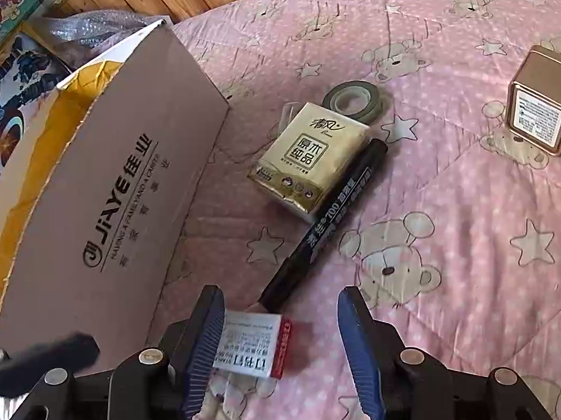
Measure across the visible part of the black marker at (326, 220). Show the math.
Real size ≈ 13.4 cm
Edges: (266, 309), (381, 140)
Size in the image = √((381 − 266)² + (309 − 140)²) = 204 px
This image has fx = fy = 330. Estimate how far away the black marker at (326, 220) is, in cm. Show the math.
Depth = focal length × real size ÷ size in the image = 330 × 13.4 ÷ 204 = 21.7 cm
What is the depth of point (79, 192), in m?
0.19
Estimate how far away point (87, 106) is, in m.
0.37
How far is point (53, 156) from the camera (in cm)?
35.0
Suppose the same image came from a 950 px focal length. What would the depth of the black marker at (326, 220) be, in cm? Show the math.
Depth = focal length × real size ÷ size in the image = 950 × 13.4 ÷ 204 = 62.4 cm
